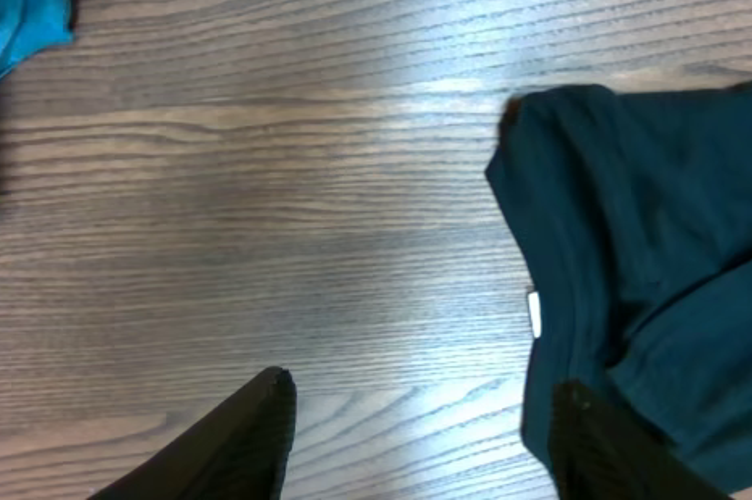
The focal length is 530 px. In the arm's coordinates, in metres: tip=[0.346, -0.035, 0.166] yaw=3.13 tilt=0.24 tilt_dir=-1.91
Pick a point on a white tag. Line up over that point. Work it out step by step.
White tag: at (534, 312)
Where the gripper would land: (397, 199)
Error right in the image ≈ 0.075 m
Error up in the image ≈ -0.064 m
Image right, in the arm's axes = (cos(yaw), sin(yaw)) = (cos(3.13), sin(3.13)) = (-1.000, 0.012)
Image up, in the arm's axes = (-sin(yaw), cos(yaw)) = (-0.012, -1.000)
Move = error right · image right + error up · image up = 0.075 · (-1.000, 0.012) + (-0.064) · (-0.012, -1.000) = (-0.074, 0.065) m
Target = tip + move = (0.346, -0.035) + (-0.074, 0.065) = (0.272, 0.030) m
Length of the move = √((-0.074)² + 0.065²) = 0.098 m
Lined up before moving (within 0.02 m)? 0.098 ≥ 0.02, so no
